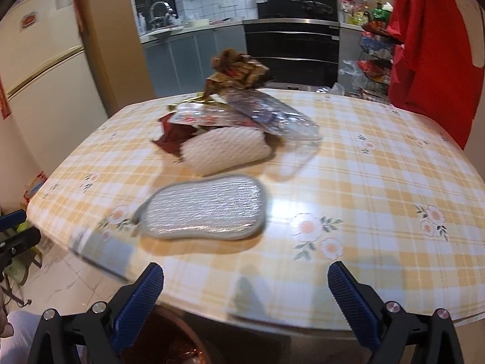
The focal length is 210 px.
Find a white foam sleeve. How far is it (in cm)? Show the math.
Location: (226, 152)
Edges: (182, 160), (265, 136)
Size in the image = √((265 - 182)² + (160 - 136)²) = 86 px
Real size ≈ 12.1 cm
Depth = focal length · real size / size in the image = 210 · 12.1 / 86 = 29.5 cm
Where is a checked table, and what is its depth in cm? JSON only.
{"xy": [380, 180], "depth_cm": 26.1}
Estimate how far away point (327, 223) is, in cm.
22.6
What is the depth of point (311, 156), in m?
0.309
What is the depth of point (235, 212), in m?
0.225
